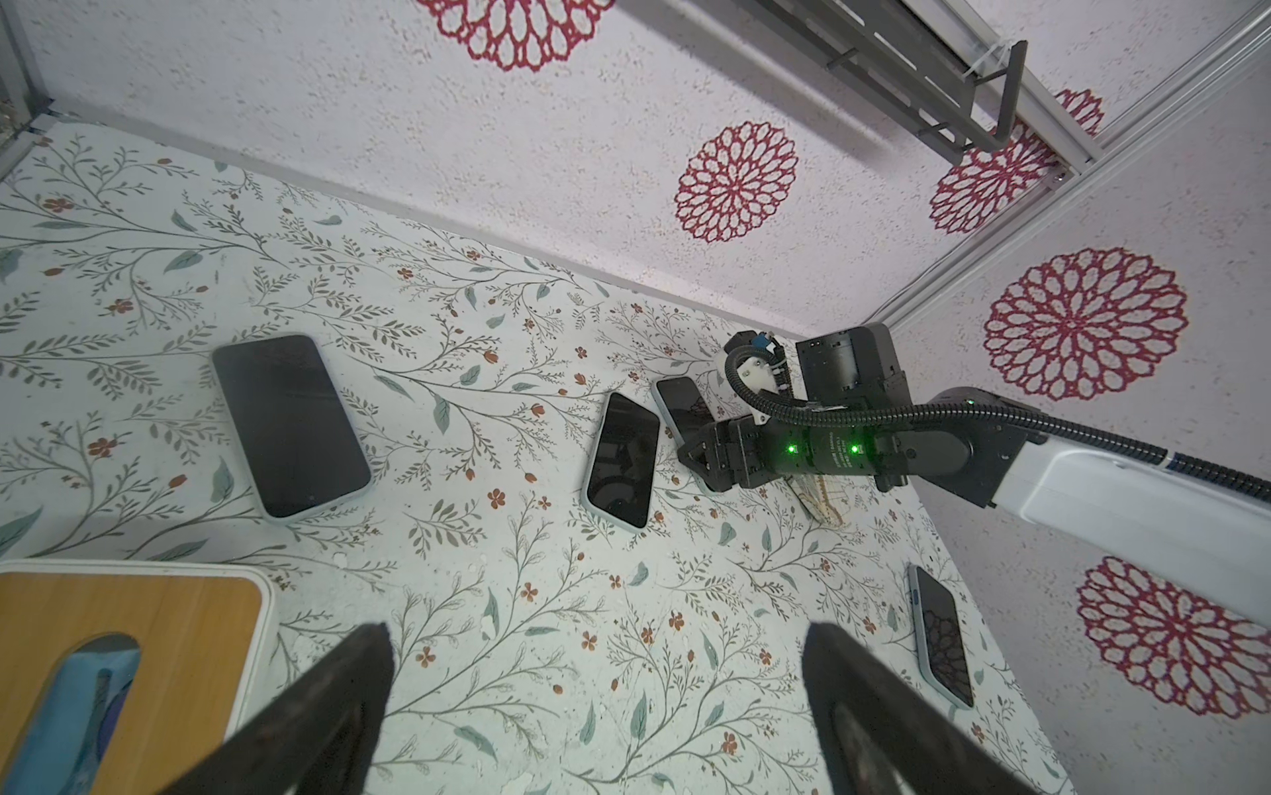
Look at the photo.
1. What's the distance from my viewpoint to the phone seen at 298,440?
Options: 162 mm | 333 mm
333 mm
2. how long the phone seen at 298,440 in real life
Options: 144 mm | 246 mm
144 mm
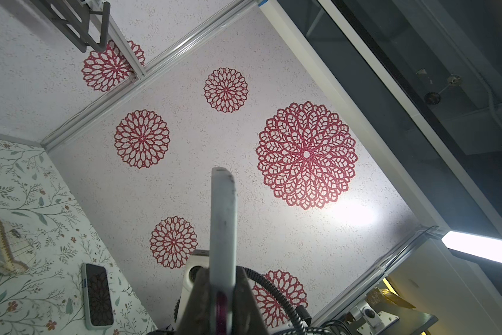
3. What's the distance from my viewpoint to the phone seen at 98,311?
Options: 2066 mm | 457 mm | 4390 mm | 972 mm
457 mm
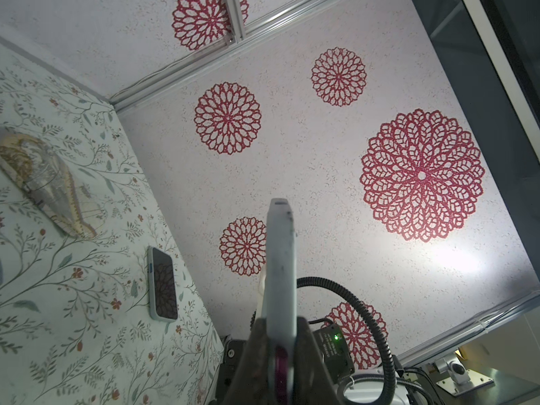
4. What's the distance from my viewpoint to the phone seen at 163,307?
Options: 443 mm | 805 mm
443 mm
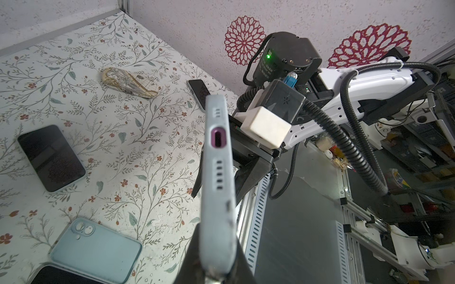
5. What's the distance from my viewpoint to the pale blue case seen at 100,253?
Options: 30 mm | 67 mm | 146 mm | 318 mm
318 mm
